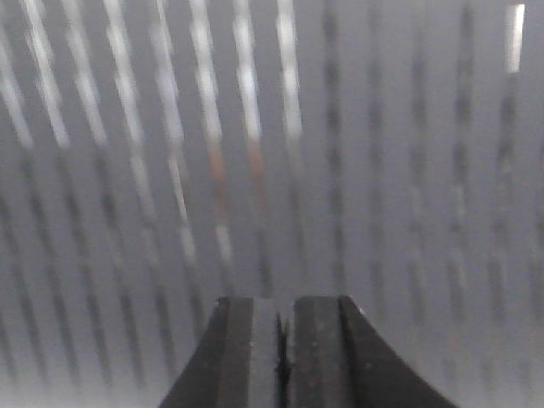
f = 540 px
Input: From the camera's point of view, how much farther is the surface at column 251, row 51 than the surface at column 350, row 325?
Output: 103mm
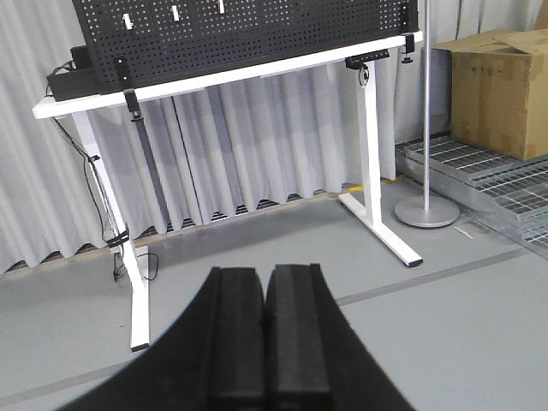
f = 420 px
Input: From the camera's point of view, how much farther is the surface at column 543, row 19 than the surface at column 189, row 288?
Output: 421mm
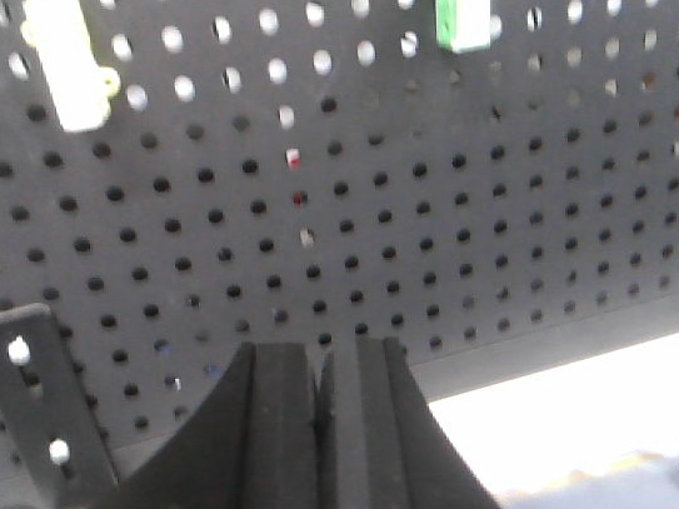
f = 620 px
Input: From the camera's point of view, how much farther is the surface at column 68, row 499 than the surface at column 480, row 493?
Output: 184mm
